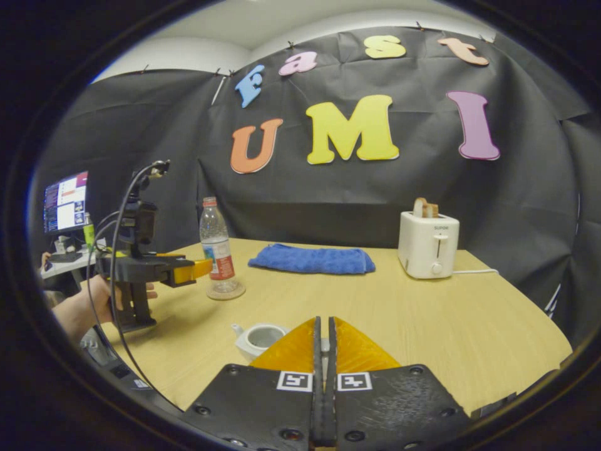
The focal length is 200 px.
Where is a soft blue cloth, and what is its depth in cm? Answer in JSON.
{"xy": [283, 257], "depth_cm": 56.4}
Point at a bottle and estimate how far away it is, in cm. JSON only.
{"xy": [227, 285], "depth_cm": 38.2}
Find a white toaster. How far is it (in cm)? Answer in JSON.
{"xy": [427, 233], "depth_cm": 41.1}
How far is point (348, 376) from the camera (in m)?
0.064
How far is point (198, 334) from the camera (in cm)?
22.6
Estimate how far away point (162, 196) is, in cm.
76.6
